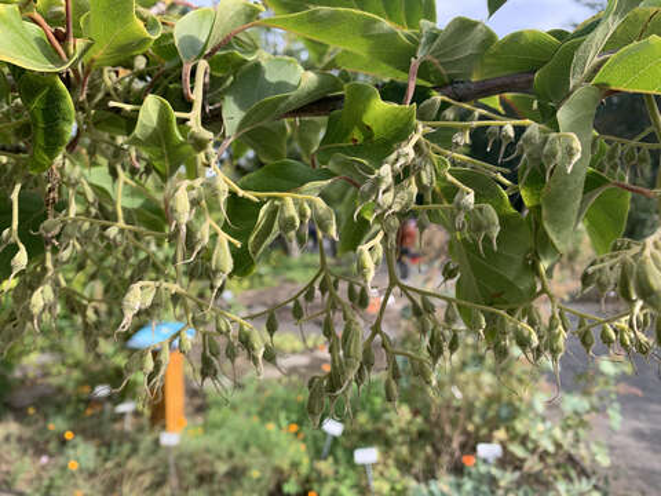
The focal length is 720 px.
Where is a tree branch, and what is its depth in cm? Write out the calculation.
Pixel: (446, 90)
Opposite edges: (207, 117), (532, 81)
Size in pixels = sqrt((532 - 207)^2 + (117 - 81)^2) = 327 px
Physical size ≈ 14.5 cm
Distance = focal length * physical size / size in pixels = 720 * 14.5 / 327 = 31.9 cm
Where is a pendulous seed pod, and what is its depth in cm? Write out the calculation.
Pixel: (263, 229)
Opposite edges: (252, 256), (273, 201)
Size in pixels = sqrt((273 - 252)^2 + (256 - 201)^2) = 59 px
Physical size ≈ 2.3 cm
Distance = focal length * physical size / size in pixels = 720 * 2.3 / 59 = 28.1 cm
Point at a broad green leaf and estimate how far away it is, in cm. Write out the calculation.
Pixel: (574, 181)
Opposite edges: (558, 250), (587, 86)
Size in pixels = sqrt((587 - 558)^2 + (250 - 86)^2) = 167 px
Physical size ≈ 6.0 cm
Distance = focal length * physical size / size in pixels = 720 * 6.0 / 167 = 25.9 cm
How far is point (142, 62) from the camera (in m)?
0.349
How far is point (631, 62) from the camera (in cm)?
25.7
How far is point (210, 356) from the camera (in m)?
0.344
